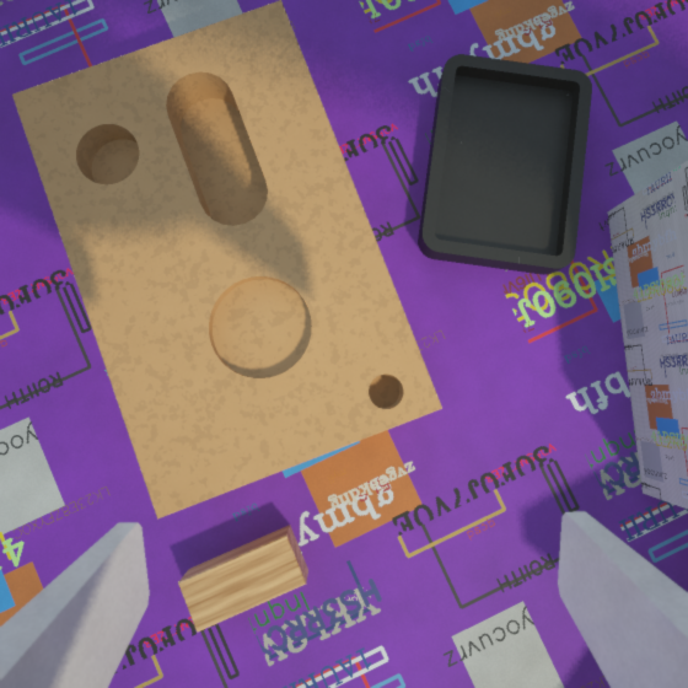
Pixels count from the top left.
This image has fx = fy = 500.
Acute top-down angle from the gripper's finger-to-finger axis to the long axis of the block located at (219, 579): 22 deg
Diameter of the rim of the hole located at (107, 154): 26 mm
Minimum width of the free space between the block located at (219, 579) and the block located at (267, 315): 32 mm
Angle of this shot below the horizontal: 85 deg
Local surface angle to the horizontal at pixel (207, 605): 0 deg
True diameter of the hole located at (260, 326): 42 mm
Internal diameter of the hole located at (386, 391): 14 mm
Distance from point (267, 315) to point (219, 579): 123 mm
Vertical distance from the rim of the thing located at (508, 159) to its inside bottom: 8 mm
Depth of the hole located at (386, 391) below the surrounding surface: 14 mm
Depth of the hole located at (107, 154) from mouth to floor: 13 mm
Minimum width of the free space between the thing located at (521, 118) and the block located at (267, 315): 28 mm
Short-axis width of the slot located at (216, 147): 29 mm
